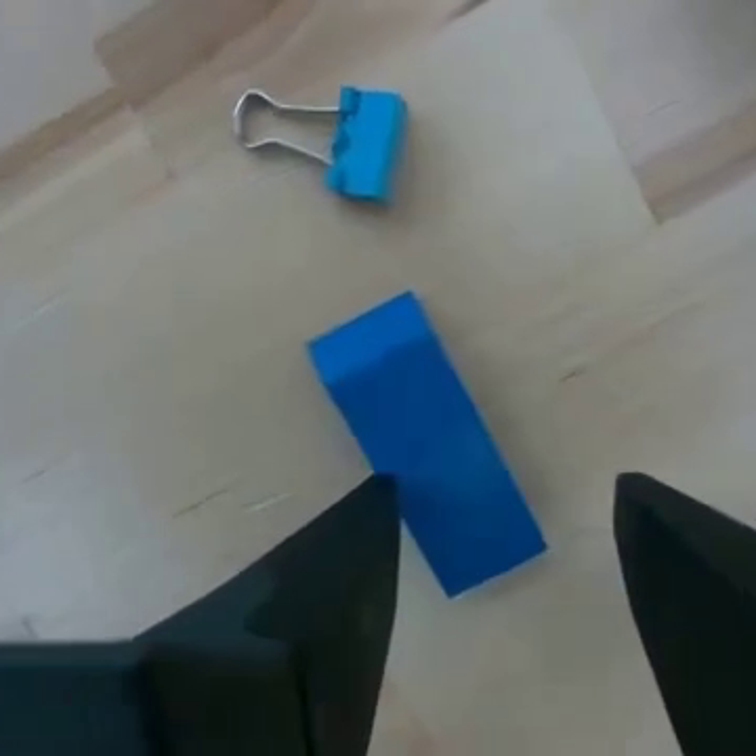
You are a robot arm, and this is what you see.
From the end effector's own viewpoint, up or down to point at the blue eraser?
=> Move up in the image.
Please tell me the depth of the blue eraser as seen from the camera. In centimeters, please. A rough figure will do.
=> It's roughly 10 centimeters from the lens.
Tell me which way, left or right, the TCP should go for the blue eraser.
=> left
